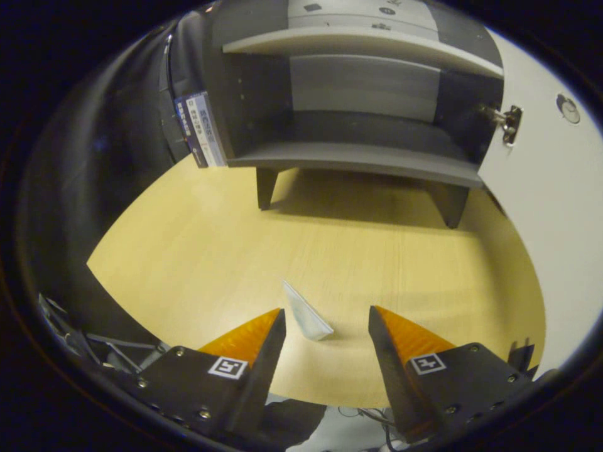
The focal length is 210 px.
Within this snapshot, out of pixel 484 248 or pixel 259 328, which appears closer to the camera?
pixel 259 328

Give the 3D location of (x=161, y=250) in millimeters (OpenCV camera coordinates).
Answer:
(-256, 47, 307)

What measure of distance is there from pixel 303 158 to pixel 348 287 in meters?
0.182

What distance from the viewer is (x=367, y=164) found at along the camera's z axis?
0.212 metres

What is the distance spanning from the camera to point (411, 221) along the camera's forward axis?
282mm

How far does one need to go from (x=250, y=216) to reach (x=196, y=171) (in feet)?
0.924

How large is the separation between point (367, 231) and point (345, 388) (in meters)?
0.234

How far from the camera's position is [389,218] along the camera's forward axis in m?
0.291

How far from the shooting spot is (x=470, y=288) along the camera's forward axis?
7.49 inches

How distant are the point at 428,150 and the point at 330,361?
0.327m

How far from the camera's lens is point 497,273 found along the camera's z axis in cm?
19.0

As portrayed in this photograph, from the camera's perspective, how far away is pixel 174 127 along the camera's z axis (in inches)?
23.01

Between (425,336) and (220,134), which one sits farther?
(220,134)

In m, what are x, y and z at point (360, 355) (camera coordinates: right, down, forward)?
(0.056, 0.155, 0.167)

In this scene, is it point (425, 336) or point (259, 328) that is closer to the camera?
point (425, 336)

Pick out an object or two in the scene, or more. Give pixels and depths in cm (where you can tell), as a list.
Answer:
- big wooden table (222, 251): 28.8 cm
- metal hinge (508, 122)
- grey cabinet (360, 113): 37.3 cm

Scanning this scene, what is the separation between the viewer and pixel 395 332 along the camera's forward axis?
0.093 metres

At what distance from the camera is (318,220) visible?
0.998ft
